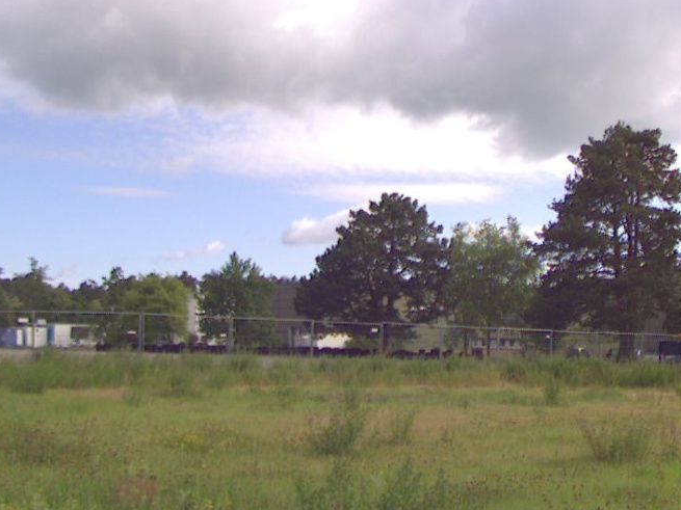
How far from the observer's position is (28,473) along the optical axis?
9.24 m

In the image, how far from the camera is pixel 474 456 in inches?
492

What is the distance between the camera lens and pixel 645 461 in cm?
1235

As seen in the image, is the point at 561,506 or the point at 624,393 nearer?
the point at 561,506

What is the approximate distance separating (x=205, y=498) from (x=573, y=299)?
73.3 metres

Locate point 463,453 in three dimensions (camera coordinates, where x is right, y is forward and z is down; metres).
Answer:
(1.50, 12.53, 2.36)

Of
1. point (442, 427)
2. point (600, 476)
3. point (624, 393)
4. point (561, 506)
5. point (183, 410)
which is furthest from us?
point (624, 393)

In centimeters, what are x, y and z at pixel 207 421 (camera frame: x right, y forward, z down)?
(-209, 1604, 253)

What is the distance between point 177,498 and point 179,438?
184 inches

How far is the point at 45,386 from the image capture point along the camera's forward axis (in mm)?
20701

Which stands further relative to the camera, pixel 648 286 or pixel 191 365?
pixel 648 286

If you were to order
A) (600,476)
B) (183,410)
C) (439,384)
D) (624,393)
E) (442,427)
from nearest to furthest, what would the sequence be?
1. (600,476)
2. (442,427)
3. (183,410)
4. (624,393)
5. (439,384)

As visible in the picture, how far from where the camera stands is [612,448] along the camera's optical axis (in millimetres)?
12515

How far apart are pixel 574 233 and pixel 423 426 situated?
6608 cm

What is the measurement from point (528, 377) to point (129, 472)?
2308 cm

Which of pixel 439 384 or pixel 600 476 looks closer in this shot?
pixel 600 476

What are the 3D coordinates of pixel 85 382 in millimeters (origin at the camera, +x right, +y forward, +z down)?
(-6003, 24069, 2910)

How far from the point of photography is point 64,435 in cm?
1317

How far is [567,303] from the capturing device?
79217 mm

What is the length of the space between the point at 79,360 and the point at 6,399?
976 centimetres

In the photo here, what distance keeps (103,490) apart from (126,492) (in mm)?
712

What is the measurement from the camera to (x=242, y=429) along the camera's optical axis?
15.0 metres

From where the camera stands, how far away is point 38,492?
7898mm
